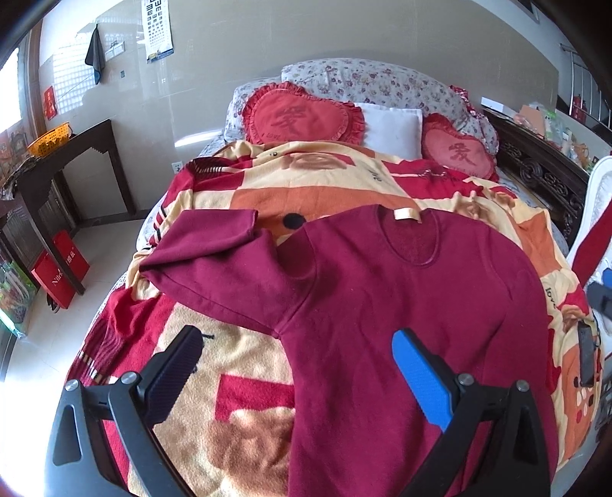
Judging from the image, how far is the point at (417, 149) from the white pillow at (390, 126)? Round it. 6 inches.
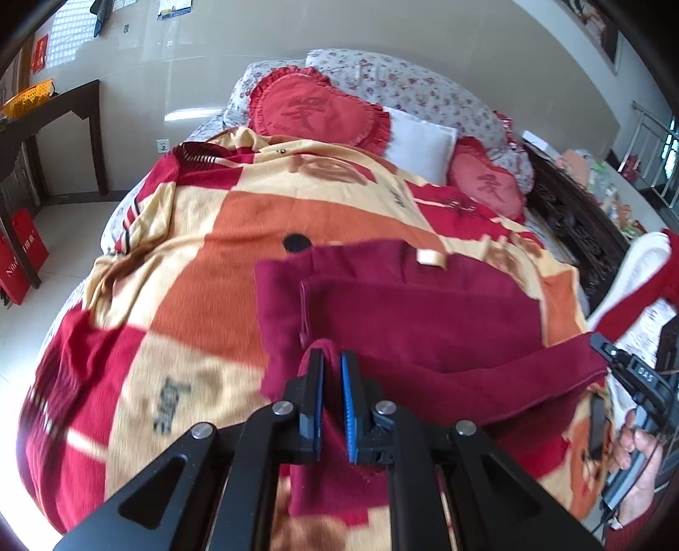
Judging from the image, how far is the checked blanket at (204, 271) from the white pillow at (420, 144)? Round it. 30 inches.
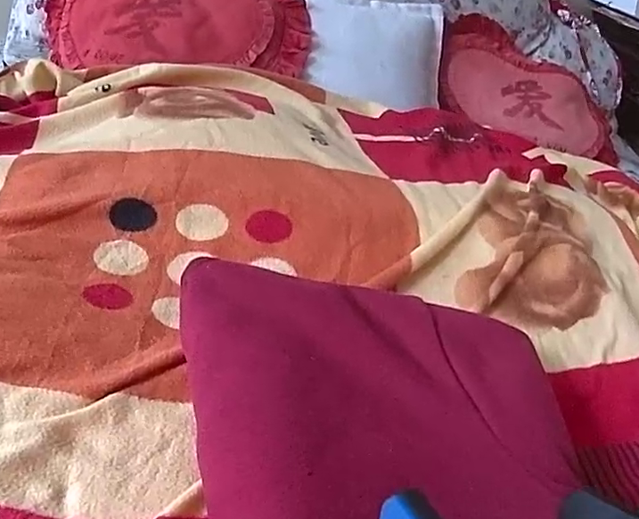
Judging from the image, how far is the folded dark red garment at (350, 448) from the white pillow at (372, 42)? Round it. 32 inches.
